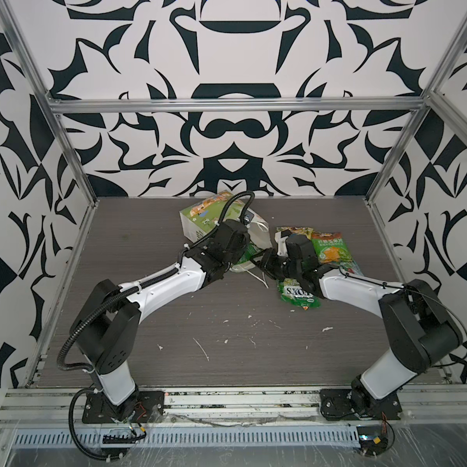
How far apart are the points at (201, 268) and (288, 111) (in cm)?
67.3
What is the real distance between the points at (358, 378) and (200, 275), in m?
0.439
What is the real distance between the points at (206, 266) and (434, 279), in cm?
76.6
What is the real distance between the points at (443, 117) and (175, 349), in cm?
102.5
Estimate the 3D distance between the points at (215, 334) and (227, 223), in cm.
39.0
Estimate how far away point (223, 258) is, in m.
0.663
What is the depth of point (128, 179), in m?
1.204
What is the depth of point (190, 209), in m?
1.022
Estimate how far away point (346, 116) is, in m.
1.007
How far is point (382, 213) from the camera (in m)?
1.223
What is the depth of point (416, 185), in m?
1.006
